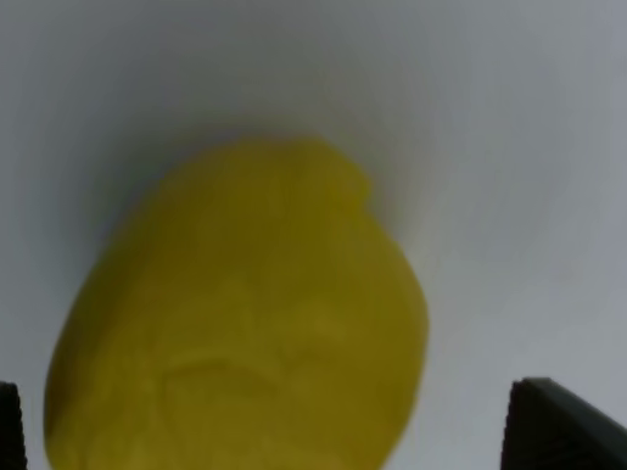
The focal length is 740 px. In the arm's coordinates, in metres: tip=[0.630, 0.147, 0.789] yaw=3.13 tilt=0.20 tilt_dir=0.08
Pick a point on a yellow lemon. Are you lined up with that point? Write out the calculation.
Yellow lemon: pixel (238, 333)
Going straight down, the gripper lands at: (264, 406)
Error right in the image ≈ -0.004 m
Error up in the image ≈ 0.012 m
Image right, in the arm's axes = (cos(yaw), sin(yaw)) = (cos(3.13), sin(3.13)) = (-1.000, 0.012)
Image up, in the arm's axes = (-sin(yaw), cos(yaw)) = (-0.012, -1.000)
Move = error right × image right + error up × image up = -0.004 × (-1.000, 0.012) + 0.012 × (-0.012, -1.000) = (0.004, -0.012) m
New position = tip + move = (0.630, 0.147) + (0.004, -0.012) = (0.634, 0.135) m
Length of the move = √(0.004² + (-0.012)²) = 0.013 m
Lined up (within 0.02 m)? 0.013 < 0.02, so yes
